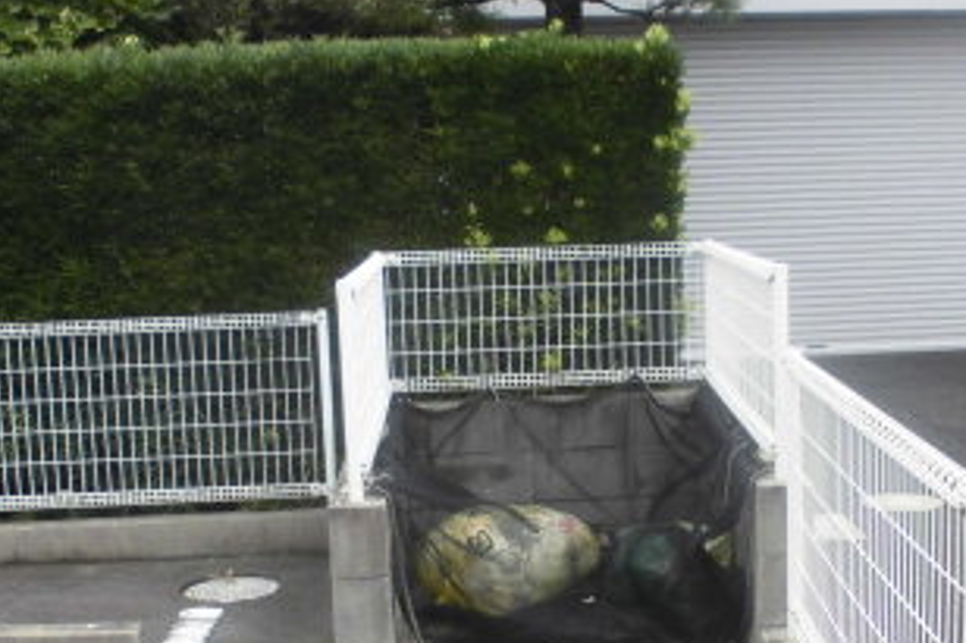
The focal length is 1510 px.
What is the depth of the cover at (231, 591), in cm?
550.0
